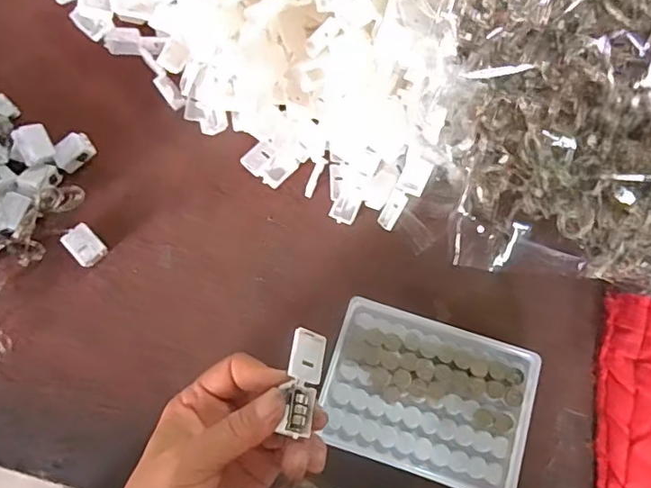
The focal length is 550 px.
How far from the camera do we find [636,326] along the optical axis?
37.3cm

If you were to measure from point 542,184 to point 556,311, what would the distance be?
9.7 centimetres

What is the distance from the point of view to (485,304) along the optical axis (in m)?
0.39

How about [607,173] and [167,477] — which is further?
[607,173]

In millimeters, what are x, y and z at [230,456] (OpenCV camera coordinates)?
(-48, 107, 278)

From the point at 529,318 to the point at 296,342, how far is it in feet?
0.59

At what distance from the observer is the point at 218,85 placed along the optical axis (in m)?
0.42

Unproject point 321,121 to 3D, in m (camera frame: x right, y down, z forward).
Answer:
(-0.003, -0.091, 0.401)

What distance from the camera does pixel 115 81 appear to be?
0.46 m

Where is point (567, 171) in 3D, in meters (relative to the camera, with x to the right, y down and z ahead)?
(0.155, -0.047, 0.346)

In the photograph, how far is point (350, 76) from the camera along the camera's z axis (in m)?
0.39

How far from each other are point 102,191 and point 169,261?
0.252 ft

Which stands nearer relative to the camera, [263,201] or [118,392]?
[118,392]

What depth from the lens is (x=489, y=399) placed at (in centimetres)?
34.8

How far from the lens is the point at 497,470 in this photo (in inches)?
13.20

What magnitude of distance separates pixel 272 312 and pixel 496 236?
0.17 metres

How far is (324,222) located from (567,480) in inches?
9.33

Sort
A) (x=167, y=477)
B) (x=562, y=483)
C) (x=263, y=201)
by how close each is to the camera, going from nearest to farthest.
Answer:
(x=167, y=477), (x=562, y=483), (x=263, y=201)

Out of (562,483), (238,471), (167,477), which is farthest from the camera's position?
(562,483)

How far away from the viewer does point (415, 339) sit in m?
0.35

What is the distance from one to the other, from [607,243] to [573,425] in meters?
0.12

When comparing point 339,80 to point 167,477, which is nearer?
point 167,477

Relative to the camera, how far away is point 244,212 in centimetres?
41.1
